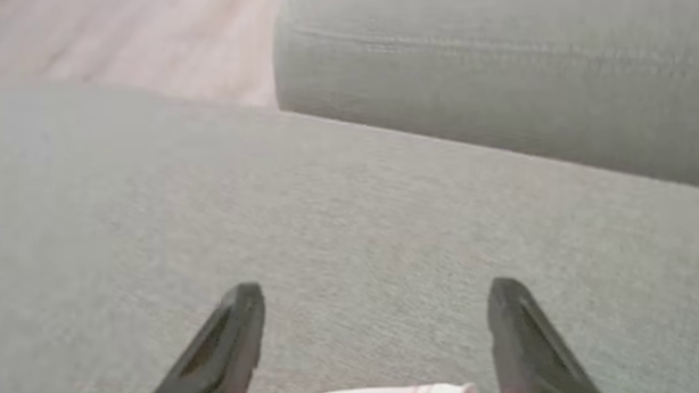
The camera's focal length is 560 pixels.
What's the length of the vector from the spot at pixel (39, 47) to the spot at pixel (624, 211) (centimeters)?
148.0 centimeters

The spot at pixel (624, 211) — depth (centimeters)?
24.0 centimeters

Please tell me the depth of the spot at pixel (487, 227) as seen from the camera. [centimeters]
25.0 centimeters

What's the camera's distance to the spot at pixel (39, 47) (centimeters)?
139.1 centimeters

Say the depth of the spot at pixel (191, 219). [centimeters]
30.6 centimeters

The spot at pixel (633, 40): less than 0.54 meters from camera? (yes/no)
yes

